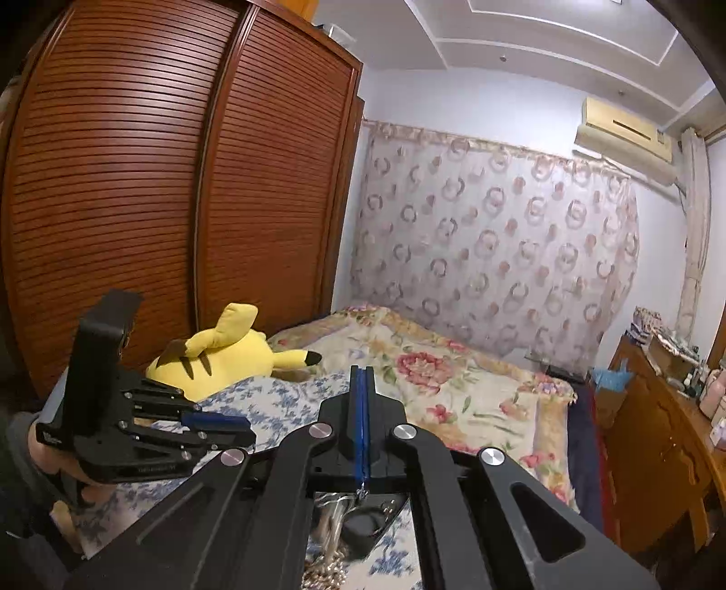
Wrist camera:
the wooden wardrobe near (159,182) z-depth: 0.6 metres
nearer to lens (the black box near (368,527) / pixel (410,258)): the black box near (368,527)
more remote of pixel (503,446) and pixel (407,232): pixel (407,232)
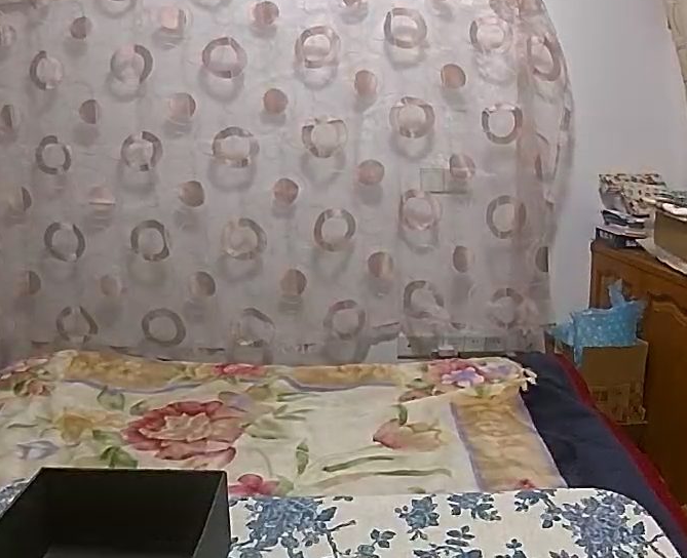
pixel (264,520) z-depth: 0.4 metres
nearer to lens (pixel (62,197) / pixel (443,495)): pixel (443,495)
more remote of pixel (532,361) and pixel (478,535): pixel (532,361)
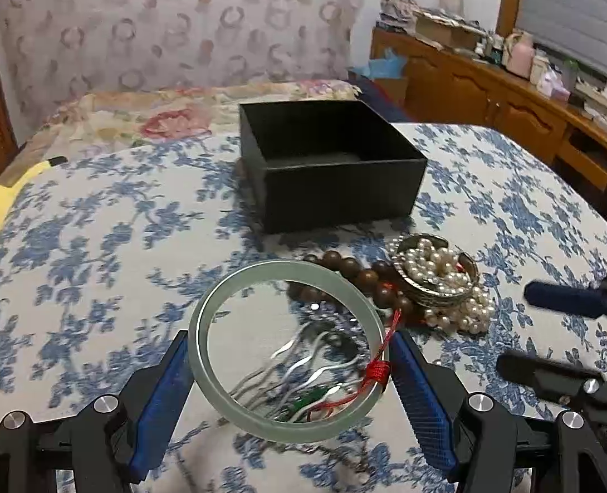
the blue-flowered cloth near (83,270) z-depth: 0.2 metres
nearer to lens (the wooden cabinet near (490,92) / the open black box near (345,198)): the open black box
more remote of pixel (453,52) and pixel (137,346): pixel (453,52)
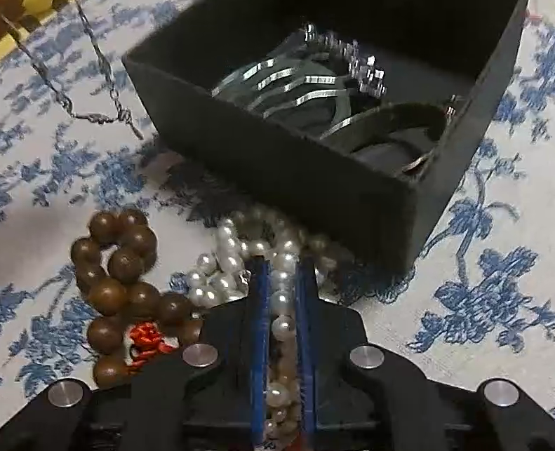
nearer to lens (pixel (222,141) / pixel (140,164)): pixel (222,141)
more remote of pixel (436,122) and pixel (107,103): pixel (107,103)
